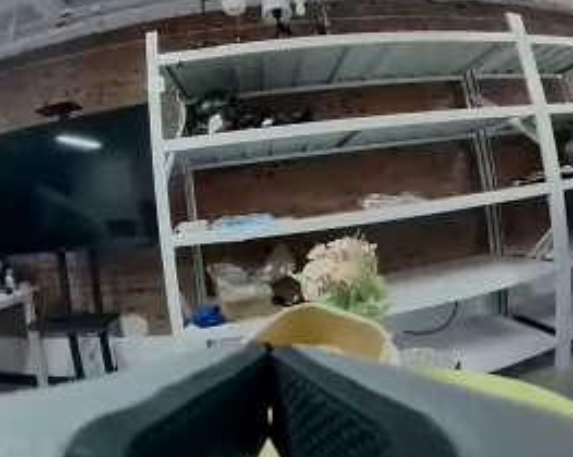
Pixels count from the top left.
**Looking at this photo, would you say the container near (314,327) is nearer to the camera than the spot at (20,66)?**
yes

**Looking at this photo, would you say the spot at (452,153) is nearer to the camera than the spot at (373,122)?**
no

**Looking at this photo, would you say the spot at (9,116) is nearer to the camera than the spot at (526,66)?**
no

